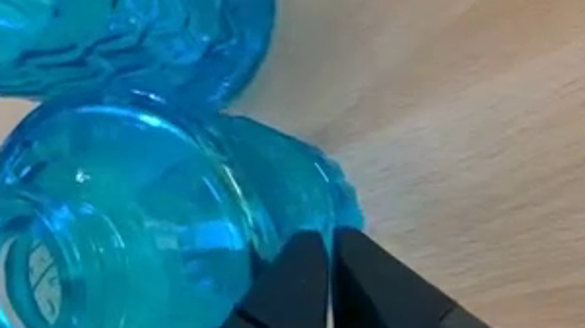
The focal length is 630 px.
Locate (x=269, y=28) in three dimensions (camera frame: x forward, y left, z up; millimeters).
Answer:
(185, 7, 40)

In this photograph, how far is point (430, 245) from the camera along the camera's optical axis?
169mm

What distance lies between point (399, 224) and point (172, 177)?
7.9 centimetres

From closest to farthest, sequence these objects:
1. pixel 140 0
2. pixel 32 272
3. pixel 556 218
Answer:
pixel 32 272 → pixel 140 0 → pixel 556 218

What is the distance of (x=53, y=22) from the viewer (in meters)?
0.12

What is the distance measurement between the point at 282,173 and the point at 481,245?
61 mm

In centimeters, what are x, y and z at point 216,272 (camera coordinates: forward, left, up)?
(11.4, 1.4, -1.9)

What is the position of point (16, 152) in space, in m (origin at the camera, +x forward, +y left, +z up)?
(0.123, 0.055, 0.002)

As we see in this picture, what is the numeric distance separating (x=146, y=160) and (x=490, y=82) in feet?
0.30

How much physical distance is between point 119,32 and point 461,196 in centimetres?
9.5

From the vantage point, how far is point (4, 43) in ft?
0.39

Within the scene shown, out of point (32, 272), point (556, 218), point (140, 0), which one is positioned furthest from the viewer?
point (556, 218)

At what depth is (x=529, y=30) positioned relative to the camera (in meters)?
0.16

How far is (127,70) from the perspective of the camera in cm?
14.3

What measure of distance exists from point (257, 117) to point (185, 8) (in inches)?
2.02

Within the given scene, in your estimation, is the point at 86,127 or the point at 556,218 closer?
the point at 86,127

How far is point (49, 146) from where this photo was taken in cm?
12.0

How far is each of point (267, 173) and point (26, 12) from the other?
0.06 meters

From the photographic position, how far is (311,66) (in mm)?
183

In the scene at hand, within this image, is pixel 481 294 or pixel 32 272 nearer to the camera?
pixel 32 272

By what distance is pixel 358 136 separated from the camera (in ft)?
0.58

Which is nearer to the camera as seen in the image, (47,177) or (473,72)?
(47,177)

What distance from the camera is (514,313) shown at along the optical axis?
161 millimetres
